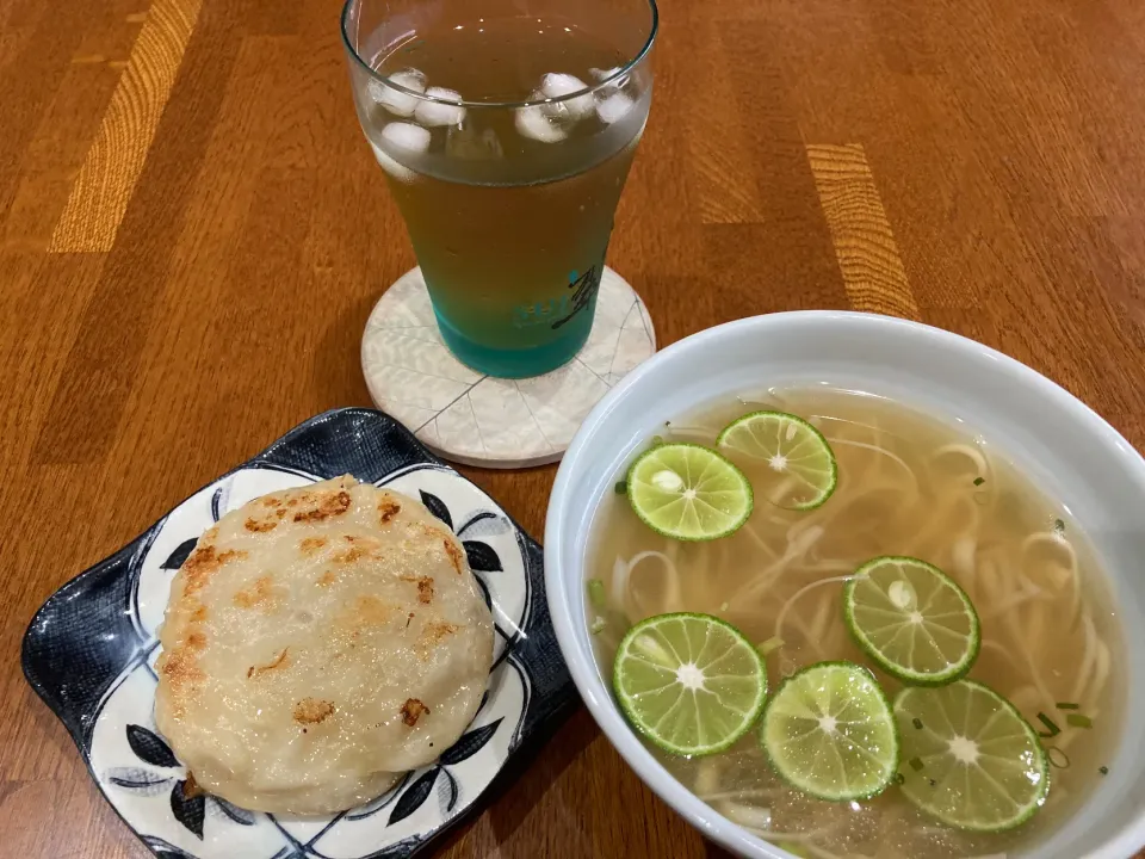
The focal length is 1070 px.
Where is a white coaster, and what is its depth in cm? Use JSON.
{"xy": [490, 400], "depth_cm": 36.9}
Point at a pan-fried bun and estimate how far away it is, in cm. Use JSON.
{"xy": [320, 649], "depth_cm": 29.3}
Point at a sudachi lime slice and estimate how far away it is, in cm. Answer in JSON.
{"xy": [689, 683], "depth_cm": 25.8}
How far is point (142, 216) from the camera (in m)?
0.423
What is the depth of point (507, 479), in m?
0.354
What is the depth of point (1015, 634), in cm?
27.1
